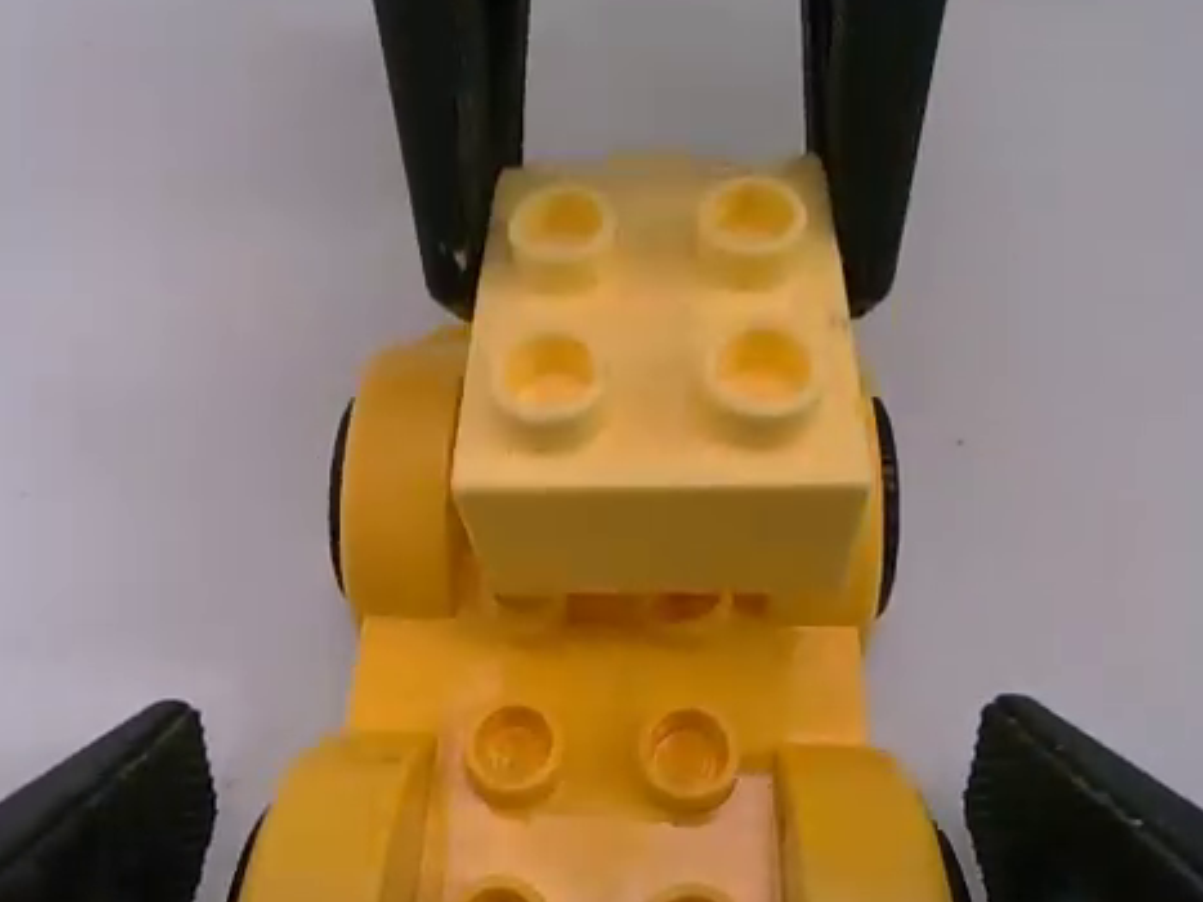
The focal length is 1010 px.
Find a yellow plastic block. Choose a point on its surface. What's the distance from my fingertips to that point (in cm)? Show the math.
Where the fingertips would meet: pixel (594, 751), depth ≈ 9.5 cm
Yellow plastic block: pixel (665, 434), depth ≈ 7.9 cm
Forward = object depth - fingertip depth = 7.9 - 9.5 = -1.6 cm
Right of the fingertips ≈ 0.6 cm
Down from the fingertips ≈ -3.1 cm
Total distance = sqrt(forward^2 + right^2 + down^2) = sqrt((-1.6)^2 + 0.6^2 + (-3.1)^2) = 3.5 cm
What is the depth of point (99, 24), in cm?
21.5
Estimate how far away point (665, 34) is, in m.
0.204
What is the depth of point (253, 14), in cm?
21.5
